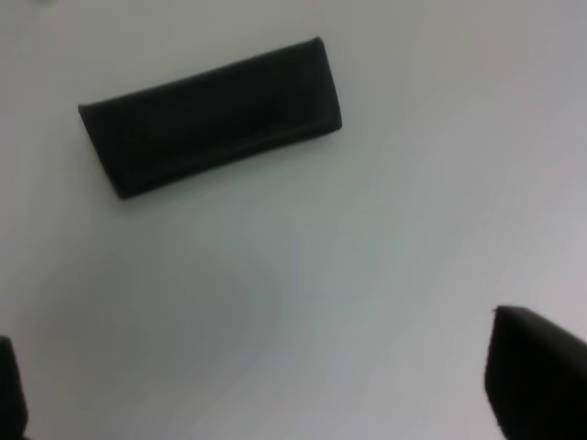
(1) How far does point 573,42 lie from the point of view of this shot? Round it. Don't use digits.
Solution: forty-seven centimetres
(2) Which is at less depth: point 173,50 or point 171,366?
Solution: point 171,366
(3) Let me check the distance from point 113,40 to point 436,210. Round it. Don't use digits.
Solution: twenty-nine centimetres
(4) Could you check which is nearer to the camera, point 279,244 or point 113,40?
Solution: point 279,244
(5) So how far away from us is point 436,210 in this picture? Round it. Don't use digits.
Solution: forty centimetres
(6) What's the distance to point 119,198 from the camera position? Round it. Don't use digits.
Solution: forty centimetres
